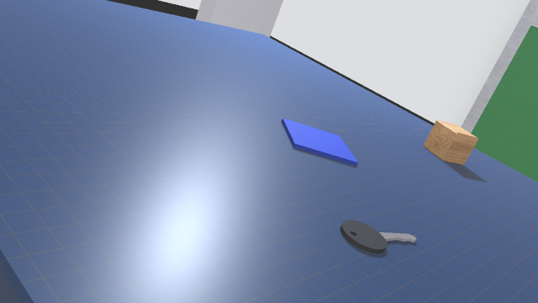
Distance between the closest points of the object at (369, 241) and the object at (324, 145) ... 99 millimetres
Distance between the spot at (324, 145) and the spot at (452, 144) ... 178 millimetres
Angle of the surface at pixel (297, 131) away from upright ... 90 degrees
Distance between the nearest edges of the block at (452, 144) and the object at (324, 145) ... 139 millimetres
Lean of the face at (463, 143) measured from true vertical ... 0 degrees
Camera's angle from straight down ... 70 degrees
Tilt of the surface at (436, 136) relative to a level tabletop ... 90 degrees
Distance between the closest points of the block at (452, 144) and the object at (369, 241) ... 231 millimetres
